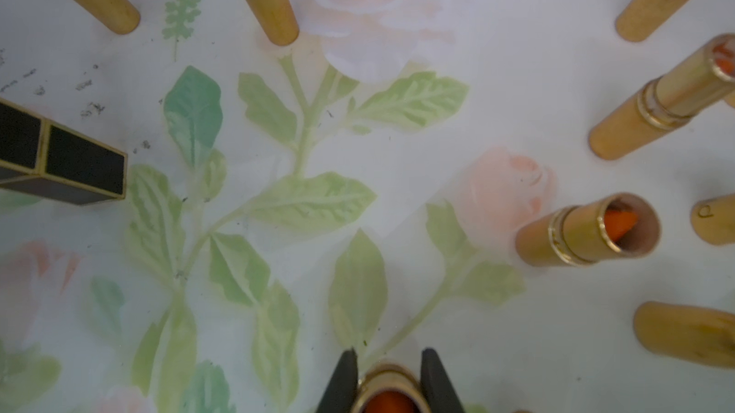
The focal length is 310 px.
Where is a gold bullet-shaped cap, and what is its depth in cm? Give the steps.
Position in the image: (711, 337)
Edge pixels: (698, 363), (709, 308)
Size in pixels = √((709 − 698)² + (363 − 308)²) = 56 px
Physical size ≈ 1.8 cm
Depth = focal length × physical size / size in pixels = 310 × 1.8 / 56 = 10.0 cm
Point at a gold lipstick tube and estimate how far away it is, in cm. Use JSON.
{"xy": [723, 65], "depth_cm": 9.3}
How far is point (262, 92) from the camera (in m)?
0.161
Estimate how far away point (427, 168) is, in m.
0.149
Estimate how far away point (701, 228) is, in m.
0.134
